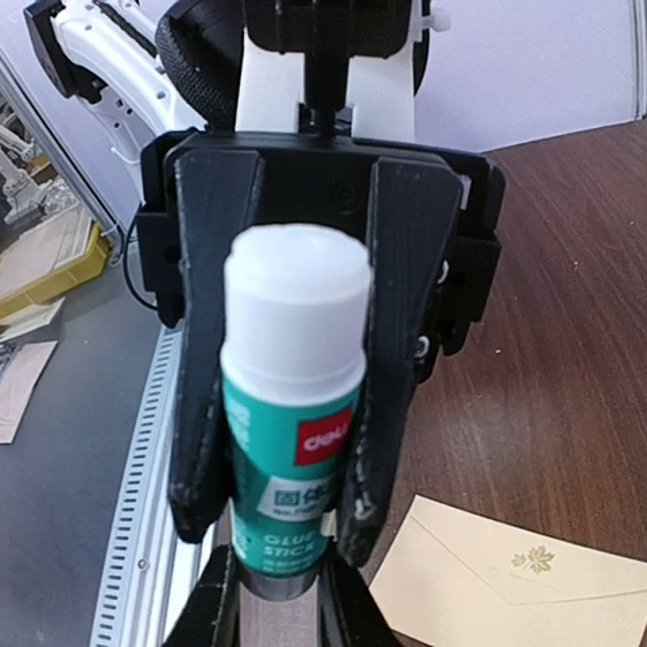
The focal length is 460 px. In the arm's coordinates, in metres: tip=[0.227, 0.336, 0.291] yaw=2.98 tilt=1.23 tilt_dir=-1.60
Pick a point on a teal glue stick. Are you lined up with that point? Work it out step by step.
Teal glue stick: pixel (297, 279)
Spot straight below the gripper: (277, 565)
Error right in the image ≈ 0.028 m
Error up in the image ≈ 0.009 m
Image right, in the arm's axes = (cos(yaw), sin(yaw)) = (cos(2.98), sin(2.98)) = (-0.987, 0.161)
Image up, in the arm's axes = (-sin(yaw), cos(yaw)) = (-0.161, -0.987)
Move = error right * image right + error up * image up = 0.028 * (-0.987, 0.161) + 0.009 * (-0.161, -0.987) = (-0.029, -0.004) m
Target = tip + move = (0.227, 0.336) + (-0.029, -0.004) = (0.198, 0.332) m
Distance to move = sqrt((-0.029)^2 + (-0.004)^2) = 0.029 m
Lined up (within 0.02 m)? 0.029 >= 0.02, so no
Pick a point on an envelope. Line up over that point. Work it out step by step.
Envelope: pixel (465, 580)
Spot straight below the gripper: (277, 565)
Error right in the image ≈ 0.046 m
Error up in the image ≈ 0.039 m (measured parallel to the ground, though from here the point appears below the landing spot)
Image right, in the arm's axes = (cos(yaw), sin(yaw)) = (cos(2.98), sin(2.98)) = (-0.987, 0.161)
Image up, in the arm's axes = (-sin(yaw), cos(yaw)) = (-0.161, -0.987)
Move = error right * image right + error up * image up = 0.046 * (-0.987, 0.161) + 0.039 * (-0.161, -0.987) = (-0.052, -0.031) m
Target = tip + move = (0.227, 0.336) + (-0.052, -0.031) = (0.175, 0.305) m
Distance to move = sqrt((-0.052)^2 + (-0.031)^2) = 0.061 m
Already lined up (within 0.02 m)? 0.061 >= 0.02, so no
